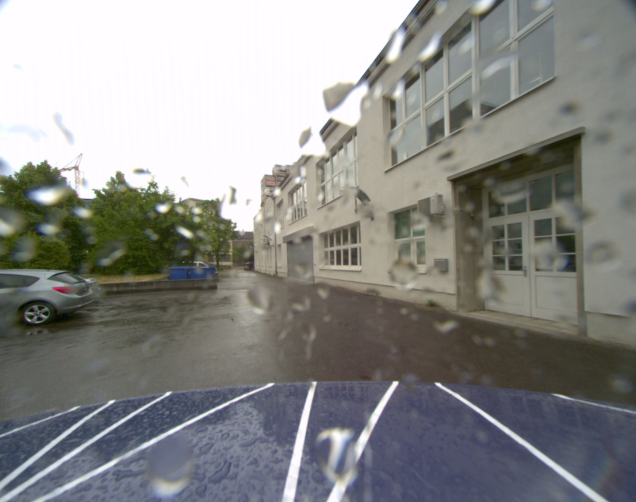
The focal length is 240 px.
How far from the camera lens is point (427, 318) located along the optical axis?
645cm

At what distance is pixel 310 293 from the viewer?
11.4 m

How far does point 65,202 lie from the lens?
2741 centimetres

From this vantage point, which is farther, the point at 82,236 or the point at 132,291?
the point at 82,236

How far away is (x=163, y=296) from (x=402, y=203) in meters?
11.4

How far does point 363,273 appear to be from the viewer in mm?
10292

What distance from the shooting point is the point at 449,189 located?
6.42 m

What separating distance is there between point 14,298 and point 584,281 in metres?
12.3

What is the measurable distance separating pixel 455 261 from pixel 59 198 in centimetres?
3825

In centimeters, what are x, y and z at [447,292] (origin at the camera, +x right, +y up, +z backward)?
(344, -113, -647)

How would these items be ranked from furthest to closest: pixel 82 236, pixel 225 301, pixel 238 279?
1. pixel 82 236
2. pixel 238 279
3. pixel 225 301

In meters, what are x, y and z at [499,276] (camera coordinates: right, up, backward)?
(4.71, -0.68, -6.32)

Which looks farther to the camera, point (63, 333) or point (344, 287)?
point (344, 287)

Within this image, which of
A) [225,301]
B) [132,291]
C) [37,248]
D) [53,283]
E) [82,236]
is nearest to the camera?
[53,283]

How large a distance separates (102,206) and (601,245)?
41.8 metres

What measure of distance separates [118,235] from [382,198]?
20.5 metres

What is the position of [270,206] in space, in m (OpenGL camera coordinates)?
(-5.53, 5.12, -28.05)

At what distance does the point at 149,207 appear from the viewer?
22.8 meters

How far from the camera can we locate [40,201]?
26.5 m

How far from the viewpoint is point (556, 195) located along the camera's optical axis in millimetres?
5096

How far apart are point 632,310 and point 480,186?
3482 millimetres

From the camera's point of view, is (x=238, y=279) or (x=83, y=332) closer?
(x=83, y=332)

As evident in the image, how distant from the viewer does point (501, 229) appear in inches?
238
